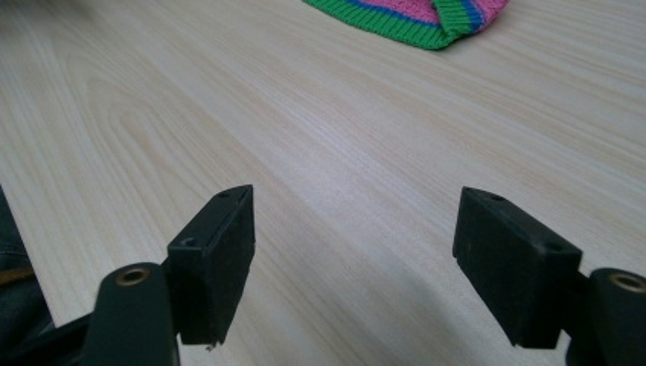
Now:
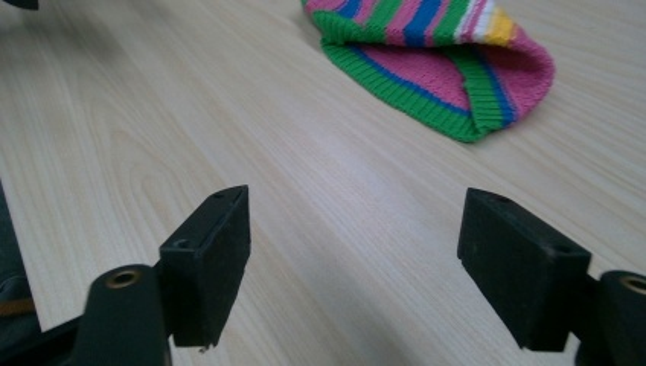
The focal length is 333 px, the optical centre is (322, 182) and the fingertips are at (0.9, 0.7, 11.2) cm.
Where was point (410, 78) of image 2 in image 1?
[379, 3]
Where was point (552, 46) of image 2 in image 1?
out of view
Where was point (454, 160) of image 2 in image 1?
[429, 67]
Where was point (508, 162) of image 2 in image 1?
[481, 62]
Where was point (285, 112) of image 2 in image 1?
[260, 46]
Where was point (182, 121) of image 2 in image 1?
[157, 64]
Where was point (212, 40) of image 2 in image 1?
out of view
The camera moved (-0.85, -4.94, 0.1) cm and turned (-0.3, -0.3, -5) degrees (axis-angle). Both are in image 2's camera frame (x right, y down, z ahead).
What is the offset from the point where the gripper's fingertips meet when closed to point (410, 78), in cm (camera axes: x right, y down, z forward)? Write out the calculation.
Same point in image 1: (379, 3)
Lens distortion: small
Corrected for the turn = (379, 3) rotated by (0.3, 0.3, 5) degrees = (396, 6)
Disparity in y = 6 - 78 = -72 px
Pixels from centre = 6 - 182 = -176 px
Depth = (focal length * move down - pixels from centre * move ahead) / disparity = (333 * (-4.94) - (-176) * 0.1) / (-72) = (-1645.02 - (-17.6)) / (-72) = -1627.42 / (-72) = 22.6 cm
Right of the camera = (x - centre x) * depth / focal length = (410 - 322) * 22.6 / 333 = 6.0 cm
Down from the camera = (y - centre y) * depth / focal length = (78 - 182) * 22.6 / 333 = -7.1 cm
Offset = (right, down, depth) - fingertips = (6.0, -7.1, 22.6) - (0.9, 0.7, 11.2) = (5.1, -7.8, 11.4) cm
Would the fingertips close on that exact spot? no
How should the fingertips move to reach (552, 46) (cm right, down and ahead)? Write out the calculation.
Same point in image 1: out of view, so can't triangulate
Estimated depth ~ 23.6 cm
Right of the camera ~ 16.5 cm
Down from the camera ~ -9.8 cm
Offset = (right, down, depth) - fingertips = (16.5, -9.8, 23.6) - (0.9, 0.7, 11.2) = (15.6, -10.5, 12.4) cm
Would the fingertips close on that exact spot? no
